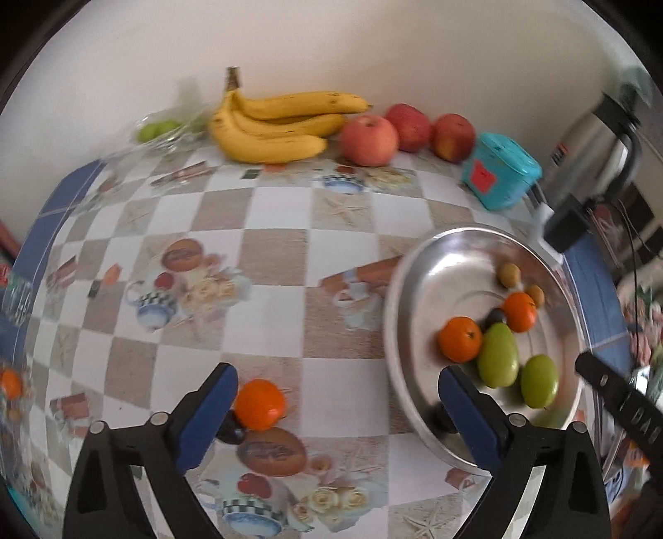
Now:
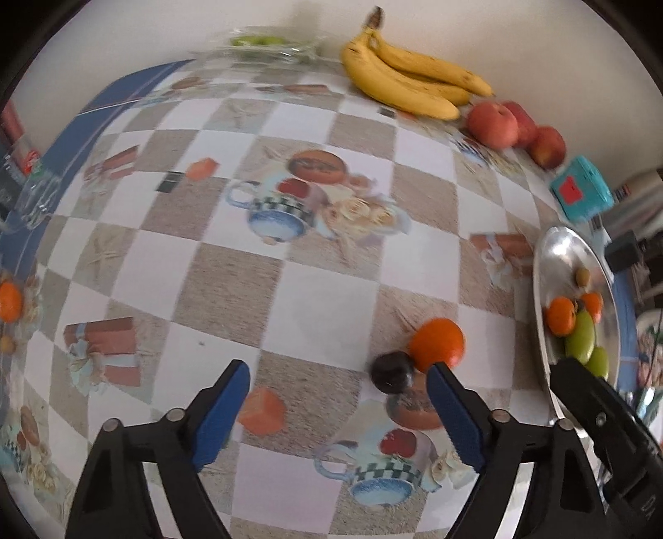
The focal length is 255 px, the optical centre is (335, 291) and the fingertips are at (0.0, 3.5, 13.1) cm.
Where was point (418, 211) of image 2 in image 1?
[263, 273]
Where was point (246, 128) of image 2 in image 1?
[139, 230]
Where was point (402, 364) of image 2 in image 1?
[227, 421]
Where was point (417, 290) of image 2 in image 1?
[257, 353]
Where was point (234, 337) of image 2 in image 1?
[136, 402]
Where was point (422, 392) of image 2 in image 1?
[269, 443]
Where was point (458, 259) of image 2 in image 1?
[302, 311]
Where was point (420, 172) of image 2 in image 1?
[269, 230]
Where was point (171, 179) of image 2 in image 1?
[95, 286]
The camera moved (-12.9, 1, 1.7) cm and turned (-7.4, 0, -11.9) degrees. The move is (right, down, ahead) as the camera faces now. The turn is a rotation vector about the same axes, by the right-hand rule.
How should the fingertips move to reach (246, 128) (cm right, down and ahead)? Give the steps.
Match in image 1: (139, 230)
Lens distortion: too large to triangulate
Depth by eye ≈ 20.5 cm
Right of the camera ≈ -8.9 cm
Down from the camera ≈ -16.3 cm
From the fingertips = (right, down, depth) - fingertips = (-8.9, -16.3, 20.5) - (0.0, 3.5, 13.1) = (-8.9, -19.8, 7.4) cm
Would closing now pinch that exact spot? no
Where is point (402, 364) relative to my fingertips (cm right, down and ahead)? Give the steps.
Match in image 1: (227, 421)
Lens distortion: too large to triangulate
Depth by eye ≈ 14.0 cm
Right of the camera ≈ 3.8 cm
Down from the camera ≈ 4.2 cm
From the fingertips = (right, down, depth) - fingertips = (3.8, 4.2, 14.0) - (0.0, 3.5, 13.1) = (3.8, 0.7, 0.9) cm
Would closing now pinch that exact spot? maybe
